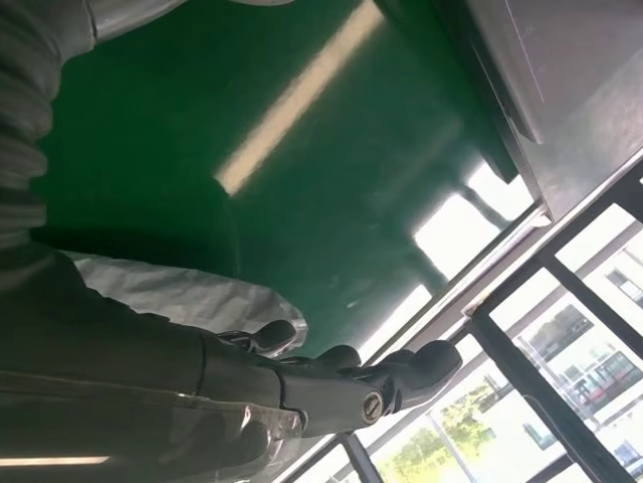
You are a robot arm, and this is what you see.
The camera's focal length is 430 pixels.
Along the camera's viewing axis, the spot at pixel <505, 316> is 2.33 m out.
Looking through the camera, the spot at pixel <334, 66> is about 0.32 m away.
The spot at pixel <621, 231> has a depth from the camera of 2.08 m.
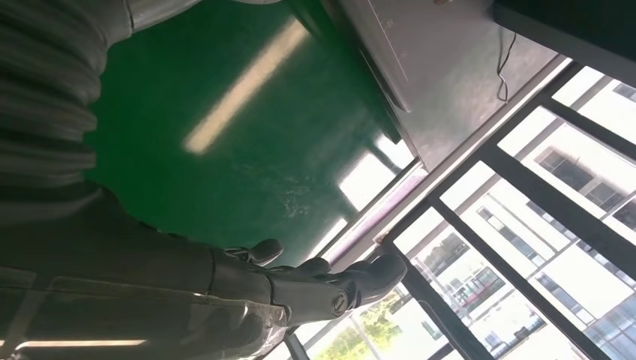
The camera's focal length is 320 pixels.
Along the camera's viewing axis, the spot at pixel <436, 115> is 0.53 m out.
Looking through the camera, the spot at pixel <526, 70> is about 0.61 m away.
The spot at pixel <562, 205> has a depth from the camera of 2.00 m.
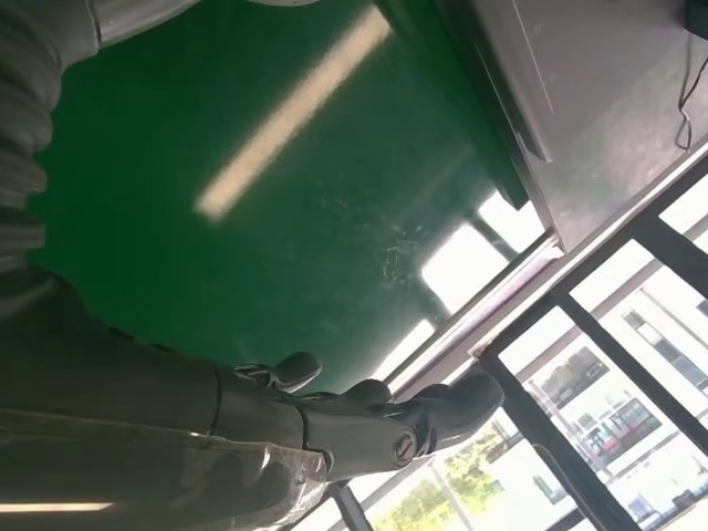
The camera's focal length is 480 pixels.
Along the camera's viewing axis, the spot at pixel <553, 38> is 0.31 m out.
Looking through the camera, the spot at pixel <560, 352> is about 2.28 m away.
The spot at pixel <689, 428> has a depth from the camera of 1.97 m.
